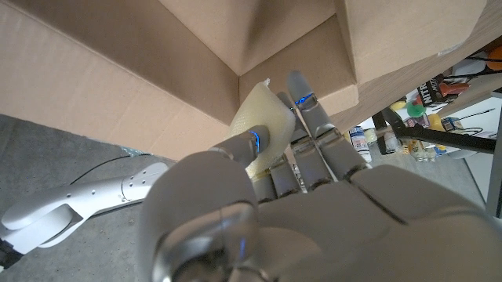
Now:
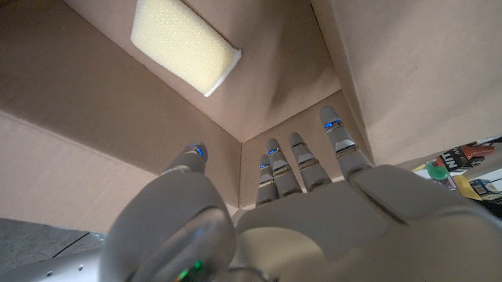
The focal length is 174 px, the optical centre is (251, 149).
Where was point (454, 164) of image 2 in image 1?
[430, 99]
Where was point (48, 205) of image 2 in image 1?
[85, 117]
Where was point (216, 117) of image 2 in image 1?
[215, 46]
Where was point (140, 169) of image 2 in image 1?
[158, 87]
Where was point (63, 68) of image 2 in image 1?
out of view
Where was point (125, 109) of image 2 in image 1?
[135, 28]
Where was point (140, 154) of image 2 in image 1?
[156, 74]
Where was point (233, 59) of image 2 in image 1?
out of view
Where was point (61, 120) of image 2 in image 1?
[86, 33]
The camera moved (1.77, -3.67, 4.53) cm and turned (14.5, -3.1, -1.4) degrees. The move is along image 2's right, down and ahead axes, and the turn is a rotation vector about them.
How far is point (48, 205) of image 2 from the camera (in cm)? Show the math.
In image 1: (85, 117)
Lens distortion: small
Without the rotation = (85, 117) rotated by (-14.5, 3.1, 1.4) degrees = (105, 158)
Parallax in x = 105 - 48 = 57 px
Pixels from centre = 105 - 251 = -146 px
Depth = (focal length * move right - pixels from centre * move ahead) / parallax = (174 * 1.77 - (-146) * 4.53) / 57 = (307.98 - (-661.38)) / 57 = 969.36 / 57 = 17.0 cm
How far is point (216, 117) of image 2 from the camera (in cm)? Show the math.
In image 1: (215, 46)
Lens distortion: small, but non-square pixels can throw off triangulation
Estimated depth ≈ 31.1 cm
